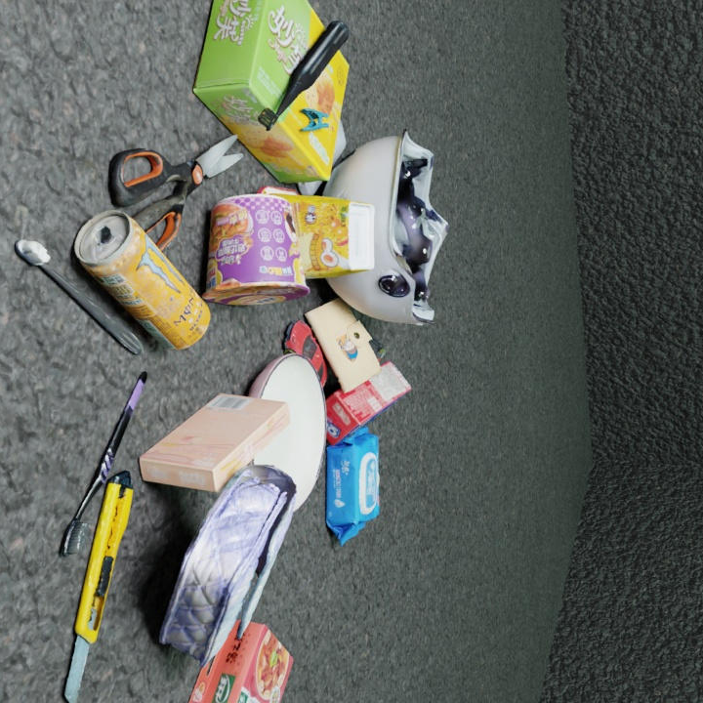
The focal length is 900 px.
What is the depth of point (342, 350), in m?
1.16
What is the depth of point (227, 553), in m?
0.82
